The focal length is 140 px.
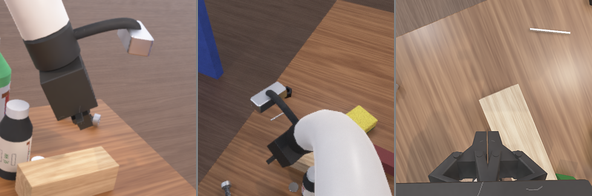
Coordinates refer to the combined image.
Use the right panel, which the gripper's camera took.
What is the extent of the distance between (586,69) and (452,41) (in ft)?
0.642

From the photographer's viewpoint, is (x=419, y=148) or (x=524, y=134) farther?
(x=419, y=148)

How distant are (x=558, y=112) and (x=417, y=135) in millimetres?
209

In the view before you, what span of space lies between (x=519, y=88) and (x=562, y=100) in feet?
0.281

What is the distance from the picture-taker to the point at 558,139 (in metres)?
0.214

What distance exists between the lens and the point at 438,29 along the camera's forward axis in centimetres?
20.2

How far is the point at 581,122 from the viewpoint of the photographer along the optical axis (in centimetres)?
21.5

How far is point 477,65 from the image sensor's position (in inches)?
8.11

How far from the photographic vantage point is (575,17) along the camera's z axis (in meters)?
0.209

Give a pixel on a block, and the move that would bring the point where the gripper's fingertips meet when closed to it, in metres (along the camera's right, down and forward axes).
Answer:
[516,126], offset (0.031, -0.003, 0.044)

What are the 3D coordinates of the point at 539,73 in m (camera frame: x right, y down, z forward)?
(0.065, -0.035, 0.210)

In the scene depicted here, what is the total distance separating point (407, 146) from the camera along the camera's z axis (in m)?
0.207

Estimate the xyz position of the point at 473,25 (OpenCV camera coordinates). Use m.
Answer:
(-0.029, -0.104, 0.204)

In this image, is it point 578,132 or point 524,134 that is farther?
point 578,132

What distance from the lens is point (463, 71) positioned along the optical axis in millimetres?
206

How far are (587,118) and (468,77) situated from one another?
0.183 m

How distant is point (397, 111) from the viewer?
0.204 meters
